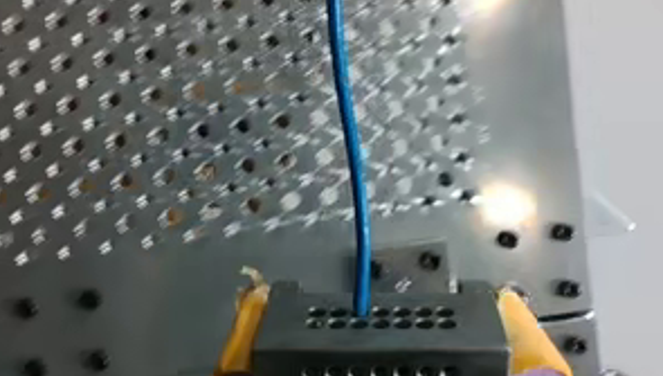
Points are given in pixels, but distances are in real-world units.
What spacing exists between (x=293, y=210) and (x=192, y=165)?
0.055 m

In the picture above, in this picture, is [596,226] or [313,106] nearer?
[313,106]

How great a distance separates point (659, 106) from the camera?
37.1cm

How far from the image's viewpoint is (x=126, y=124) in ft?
1.120

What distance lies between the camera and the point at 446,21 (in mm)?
348

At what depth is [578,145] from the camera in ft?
1.216

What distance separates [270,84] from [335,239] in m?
0.085

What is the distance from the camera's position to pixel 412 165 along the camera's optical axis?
1.139ft

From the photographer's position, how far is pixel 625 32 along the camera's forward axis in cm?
36.9

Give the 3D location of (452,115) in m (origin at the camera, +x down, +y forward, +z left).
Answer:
(-0.037, 0.348, -0.063)

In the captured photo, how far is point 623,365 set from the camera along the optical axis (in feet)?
1.254

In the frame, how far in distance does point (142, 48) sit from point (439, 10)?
14.9cm

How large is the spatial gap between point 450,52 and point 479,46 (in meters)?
0.016

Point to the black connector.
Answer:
(380, 356)

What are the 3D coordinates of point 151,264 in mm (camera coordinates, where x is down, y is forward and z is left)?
(38, 341, 89)

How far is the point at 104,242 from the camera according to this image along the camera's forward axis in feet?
1.117

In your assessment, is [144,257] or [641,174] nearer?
[144,257]
